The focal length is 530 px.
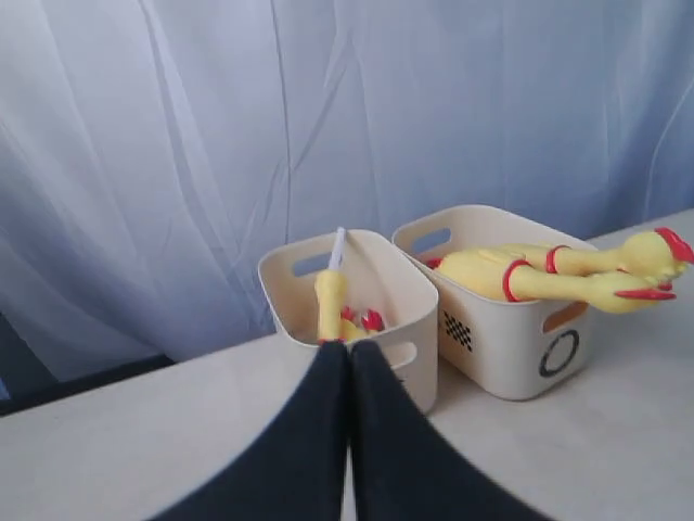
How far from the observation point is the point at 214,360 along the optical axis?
777 millimetres

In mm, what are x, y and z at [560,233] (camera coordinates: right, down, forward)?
(276, -3, 692)

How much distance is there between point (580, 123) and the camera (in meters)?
0.992

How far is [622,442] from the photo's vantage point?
56.8 centimetres

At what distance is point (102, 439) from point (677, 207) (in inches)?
45.89

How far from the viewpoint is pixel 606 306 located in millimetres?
469

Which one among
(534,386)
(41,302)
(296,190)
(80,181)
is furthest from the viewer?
(41,302)

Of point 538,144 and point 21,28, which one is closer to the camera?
point 21,28

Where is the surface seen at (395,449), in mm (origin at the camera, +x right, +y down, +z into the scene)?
(7, 30, 75)

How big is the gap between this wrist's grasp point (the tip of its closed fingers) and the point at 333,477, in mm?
50

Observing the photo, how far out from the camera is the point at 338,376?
0.322 feet

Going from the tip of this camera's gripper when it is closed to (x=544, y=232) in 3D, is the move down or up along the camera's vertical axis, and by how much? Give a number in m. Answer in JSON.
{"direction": "up", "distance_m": 0.036}

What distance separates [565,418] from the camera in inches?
23.84

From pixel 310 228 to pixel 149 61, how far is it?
0.356m

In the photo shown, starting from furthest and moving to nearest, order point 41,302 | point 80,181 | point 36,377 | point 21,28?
1. point 36,377
2. point 41,302
3. point 80,181
4. point 21,28

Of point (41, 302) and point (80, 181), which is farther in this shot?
point (41, 302)

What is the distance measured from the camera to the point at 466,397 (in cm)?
65.1

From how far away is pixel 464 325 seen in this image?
2.069 feet

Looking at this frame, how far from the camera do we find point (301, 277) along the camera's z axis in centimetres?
76.2

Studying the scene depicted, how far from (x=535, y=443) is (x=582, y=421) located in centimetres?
6.4

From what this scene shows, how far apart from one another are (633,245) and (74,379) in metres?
1.014

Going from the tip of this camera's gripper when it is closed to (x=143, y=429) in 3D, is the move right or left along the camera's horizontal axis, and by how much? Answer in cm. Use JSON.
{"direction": "left", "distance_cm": 25.3}

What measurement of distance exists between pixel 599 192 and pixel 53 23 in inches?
38.63

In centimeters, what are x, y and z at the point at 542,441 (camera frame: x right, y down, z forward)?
(21.3, 22.1, 58.2)

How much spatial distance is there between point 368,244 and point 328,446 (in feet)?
2.243

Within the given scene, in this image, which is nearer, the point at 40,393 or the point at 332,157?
the point at 332,157

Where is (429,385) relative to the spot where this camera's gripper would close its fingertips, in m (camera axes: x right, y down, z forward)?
(0.095, 0.140, 0.495)
